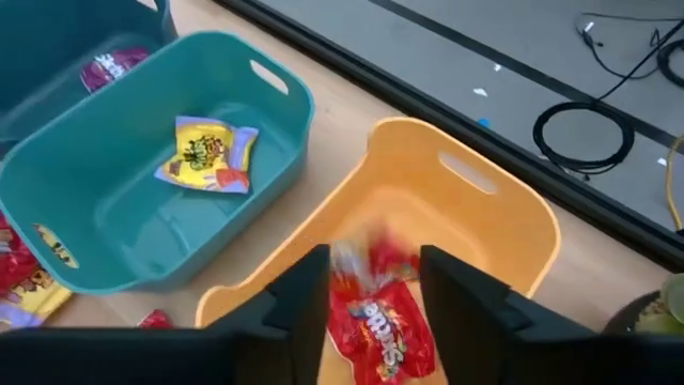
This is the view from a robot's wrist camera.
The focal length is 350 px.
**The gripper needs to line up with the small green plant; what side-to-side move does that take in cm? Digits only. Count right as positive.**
17.6

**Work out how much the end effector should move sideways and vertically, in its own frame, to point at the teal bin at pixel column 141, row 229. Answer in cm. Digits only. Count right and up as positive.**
[-18.2, -7.5]

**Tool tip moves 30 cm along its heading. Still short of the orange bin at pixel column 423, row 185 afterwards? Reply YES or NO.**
NO

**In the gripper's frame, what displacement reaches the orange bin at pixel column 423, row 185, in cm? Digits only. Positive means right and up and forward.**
[5.7, -3.7, 17.4]

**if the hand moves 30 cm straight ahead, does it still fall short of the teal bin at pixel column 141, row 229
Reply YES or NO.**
NO

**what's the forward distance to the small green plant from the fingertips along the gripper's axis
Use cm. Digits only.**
6.7

